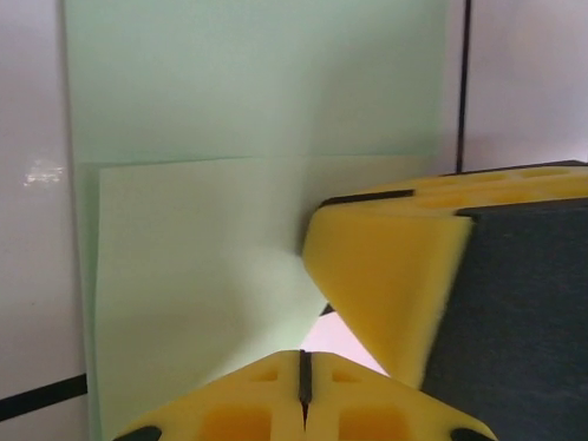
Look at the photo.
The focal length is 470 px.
### Quick one: how much further out is pixel (517, 46) than pixel (221, 359)?
2.0 inches

### Quick one: how much further out is pixel (487, 53) than pixel (321, 120)?
1.4 inches

### Please determine whether pixel (197, 381) is closer to the camera than pixel (505, 316). (Y/N)
N

### Range to pixel (298, 258)?
4.4 inches

### Give the 3D distance separating pixel (517, 46) and pixel (505, 316).
4.4 inches

